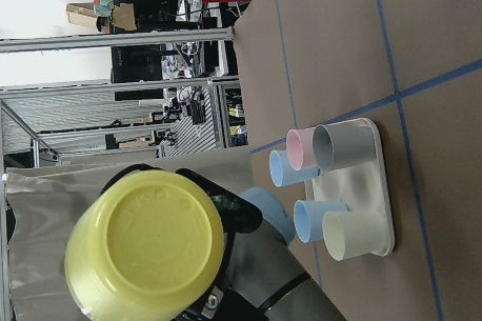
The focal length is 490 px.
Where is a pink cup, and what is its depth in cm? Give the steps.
Location: (299, 138)
Edge pixels: (299, 129), (302, 168)
Span in the image = √((302 − 299)² + (168 − 129)²) = 39 px
Real span ≈ 7.0 cm
Distance from the camera = focal length × real span ÷ span in the image = 490 × 7.0 ÷ 39 = 87.9 cm
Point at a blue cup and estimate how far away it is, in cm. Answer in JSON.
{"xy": [283, 175], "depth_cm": 96.3}
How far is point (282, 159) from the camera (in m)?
0.970
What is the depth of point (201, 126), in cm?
236.2
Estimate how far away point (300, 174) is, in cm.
96.4
